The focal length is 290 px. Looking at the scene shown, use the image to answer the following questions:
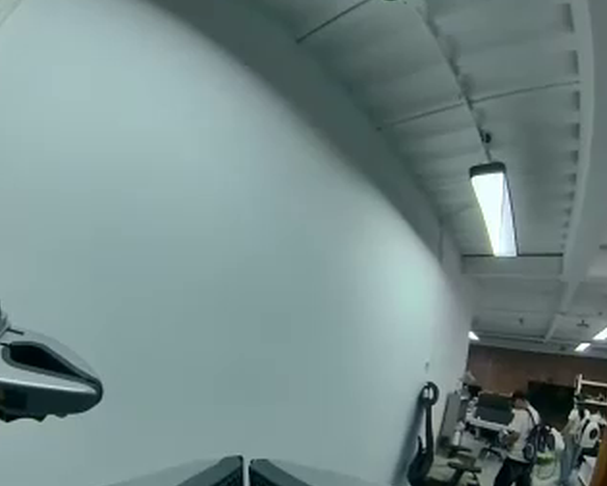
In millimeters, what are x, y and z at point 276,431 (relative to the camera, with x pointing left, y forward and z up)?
(82, 951, -709)

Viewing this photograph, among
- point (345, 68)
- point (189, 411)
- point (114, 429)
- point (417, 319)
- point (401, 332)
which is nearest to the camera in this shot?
point (114, 429)

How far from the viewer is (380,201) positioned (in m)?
1.735

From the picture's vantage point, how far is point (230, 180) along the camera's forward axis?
0.920 m

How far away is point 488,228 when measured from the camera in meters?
1.955

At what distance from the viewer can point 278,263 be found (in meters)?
1.043

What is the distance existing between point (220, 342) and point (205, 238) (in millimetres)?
320

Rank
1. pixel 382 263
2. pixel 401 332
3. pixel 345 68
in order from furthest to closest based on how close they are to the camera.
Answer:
pixel 401 332 > pixel 382 263 > pixel 345 68

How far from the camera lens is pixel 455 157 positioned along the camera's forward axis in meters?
1.934

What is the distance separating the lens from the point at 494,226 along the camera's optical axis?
1.907 meters

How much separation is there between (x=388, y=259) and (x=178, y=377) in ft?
4.565

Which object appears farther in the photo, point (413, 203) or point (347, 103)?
point (413, 203)

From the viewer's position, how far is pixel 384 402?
1677mm

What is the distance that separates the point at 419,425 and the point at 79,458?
8.778 ft

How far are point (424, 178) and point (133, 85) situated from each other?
2053mm

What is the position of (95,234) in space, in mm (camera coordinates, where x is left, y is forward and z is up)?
(484, 586, 42)

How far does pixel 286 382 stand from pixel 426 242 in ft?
5.919

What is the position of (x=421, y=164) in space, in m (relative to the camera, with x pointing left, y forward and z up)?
(-0.836, 2.105, 0.568)

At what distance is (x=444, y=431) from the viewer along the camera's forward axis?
2.787 metres

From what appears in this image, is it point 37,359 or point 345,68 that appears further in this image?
point 345,68

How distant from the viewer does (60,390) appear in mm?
144

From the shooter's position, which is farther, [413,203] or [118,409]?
[413,203]

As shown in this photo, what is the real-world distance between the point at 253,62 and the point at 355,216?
824mm
